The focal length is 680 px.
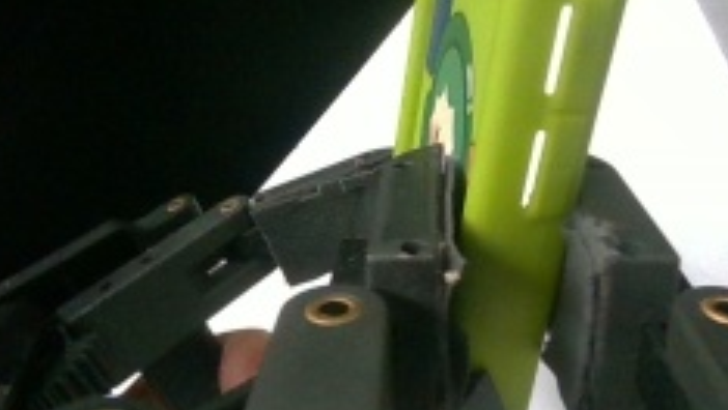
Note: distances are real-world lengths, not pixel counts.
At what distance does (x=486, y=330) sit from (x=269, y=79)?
3.094 feet

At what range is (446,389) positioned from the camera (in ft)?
0.238

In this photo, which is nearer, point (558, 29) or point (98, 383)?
point (558, 29)

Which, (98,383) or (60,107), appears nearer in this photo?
(98,383)

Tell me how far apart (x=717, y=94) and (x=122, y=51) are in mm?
812

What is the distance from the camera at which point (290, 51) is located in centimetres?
99.8

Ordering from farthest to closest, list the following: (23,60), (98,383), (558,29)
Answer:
1. (23,60)
2. (98,383)
3. (558,29)

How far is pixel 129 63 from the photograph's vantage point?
91.6 cm

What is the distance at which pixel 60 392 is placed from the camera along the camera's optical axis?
5.52 inches

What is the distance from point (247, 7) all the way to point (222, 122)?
0.167m

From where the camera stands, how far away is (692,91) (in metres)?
0.270

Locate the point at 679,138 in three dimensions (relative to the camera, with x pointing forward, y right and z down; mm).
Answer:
(260, 127, -27)

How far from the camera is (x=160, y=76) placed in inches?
36.79

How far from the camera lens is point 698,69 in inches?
10.83

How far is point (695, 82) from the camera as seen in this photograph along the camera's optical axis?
0.273m

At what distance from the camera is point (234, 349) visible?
0.165 m

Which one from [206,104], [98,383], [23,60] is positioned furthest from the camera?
[206,104]

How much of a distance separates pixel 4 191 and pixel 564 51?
0.948 m

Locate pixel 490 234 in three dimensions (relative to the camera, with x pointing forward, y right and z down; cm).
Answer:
(7.9, 1.5, 0.3)

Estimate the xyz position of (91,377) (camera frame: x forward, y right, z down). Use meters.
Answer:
(0.146, -0.055, 0.035)

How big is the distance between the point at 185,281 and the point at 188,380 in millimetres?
25

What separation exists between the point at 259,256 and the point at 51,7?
83.6 cm

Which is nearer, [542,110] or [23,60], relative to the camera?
[542,110]
